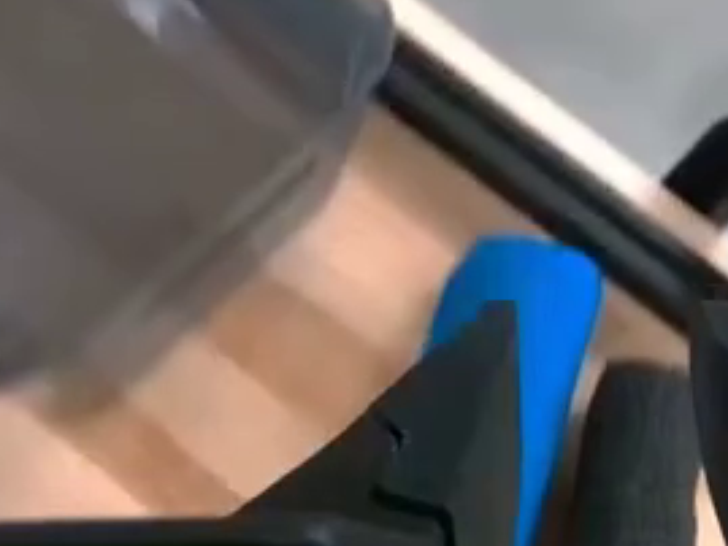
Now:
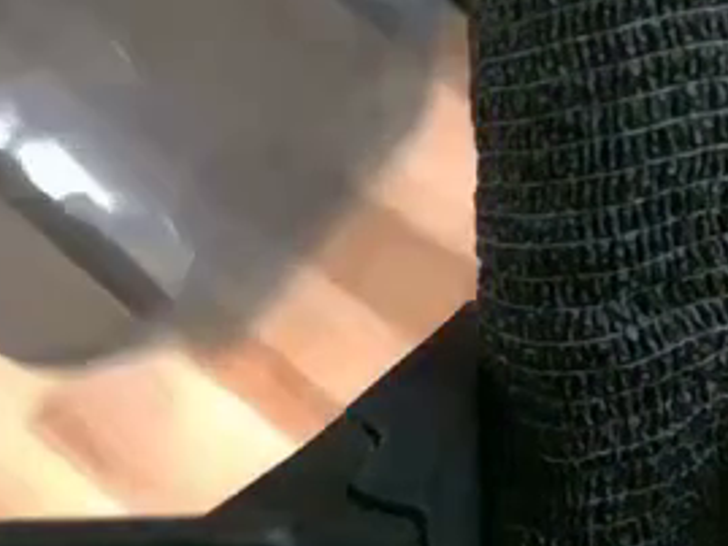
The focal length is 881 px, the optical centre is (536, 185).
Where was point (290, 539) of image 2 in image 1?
on the gripper
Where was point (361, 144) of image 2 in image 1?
[262, 215]
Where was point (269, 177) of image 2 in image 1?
[161, 239]
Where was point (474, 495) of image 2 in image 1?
on the gripper
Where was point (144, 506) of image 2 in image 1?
out of view
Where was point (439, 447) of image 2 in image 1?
on the gripper
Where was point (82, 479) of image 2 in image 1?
out of view
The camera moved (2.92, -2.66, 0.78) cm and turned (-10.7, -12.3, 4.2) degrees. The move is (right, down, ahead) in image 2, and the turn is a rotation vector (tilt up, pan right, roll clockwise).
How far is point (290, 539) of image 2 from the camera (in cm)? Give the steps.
Same point in image 1: it moves with the camera, so can't triangulate
Estimated depth ~ 3.5 cm
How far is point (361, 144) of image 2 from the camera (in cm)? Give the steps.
Same point in image 1: (262, 215)
Lens distortion: small
Corrected for the turn = (262, 215) rotated by (10.7, 12.3, -4.2) degrees = (455, 64)
Shift in x = 455 - 361 = 94 px
Pixels from centre = 455 - 536 = -81 px
Depth = (focal length * move right - pixels from centre * move ahead) / shift = (881 * 2.92 - (-81) * 0.78) / 94 = (2572.52 - (-63.18)) / 94 = 2635.7 / 94 = 28.0 cm
